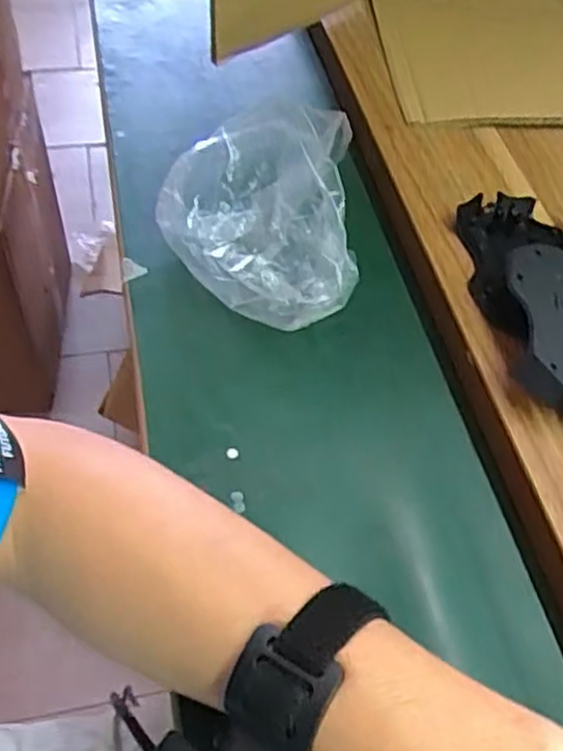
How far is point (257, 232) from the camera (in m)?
0.413
